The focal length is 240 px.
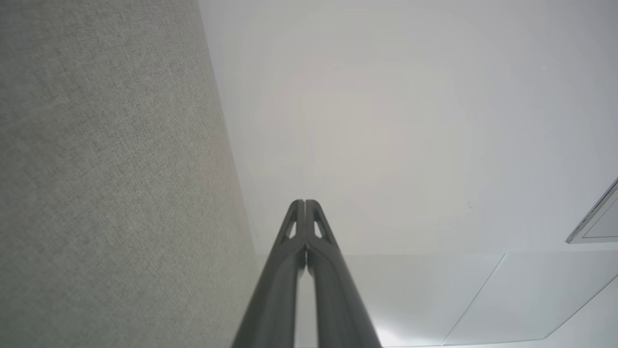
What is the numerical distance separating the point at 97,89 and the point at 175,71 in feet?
0.33

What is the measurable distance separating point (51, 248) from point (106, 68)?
4.47 inches

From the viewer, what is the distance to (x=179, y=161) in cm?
23.3

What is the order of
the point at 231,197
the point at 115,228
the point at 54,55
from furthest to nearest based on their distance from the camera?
the point at 231,197 > the point at 115,228 > the point at 54,55

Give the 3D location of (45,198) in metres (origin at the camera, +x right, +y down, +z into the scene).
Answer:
(-0.135, 0.018, 0.114)

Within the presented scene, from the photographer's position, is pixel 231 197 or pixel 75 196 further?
pixel 231 197

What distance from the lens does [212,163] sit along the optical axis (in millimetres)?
314

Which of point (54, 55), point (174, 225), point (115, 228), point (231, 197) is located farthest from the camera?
point (231, 197)

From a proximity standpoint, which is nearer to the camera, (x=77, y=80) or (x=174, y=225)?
(x=77, y=80)

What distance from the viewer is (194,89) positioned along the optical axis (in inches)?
10.77

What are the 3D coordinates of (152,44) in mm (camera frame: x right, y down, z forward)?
(-134, -104, 199)

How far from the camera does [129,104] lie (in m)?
0.17

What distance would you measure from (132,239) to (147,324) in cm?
7.5

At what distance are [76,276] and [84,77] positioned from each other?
117mm

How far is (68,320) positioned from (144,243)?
0.07 meters

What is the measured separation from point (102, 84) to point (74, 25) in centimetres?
3.5

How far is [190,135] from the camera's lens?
10.14 inches

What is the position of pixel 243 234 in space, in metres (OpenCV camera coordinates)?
(-0.124, 0.133, 0.452)

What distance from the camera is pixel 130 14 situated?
17.3 centimetres

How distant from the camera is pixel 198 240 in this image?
10.46 inches

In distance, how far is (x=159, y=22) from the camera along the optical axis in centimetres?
21.0

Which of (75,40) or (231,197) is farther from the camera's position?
(231,197)

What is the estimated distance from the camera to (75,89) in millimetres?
131
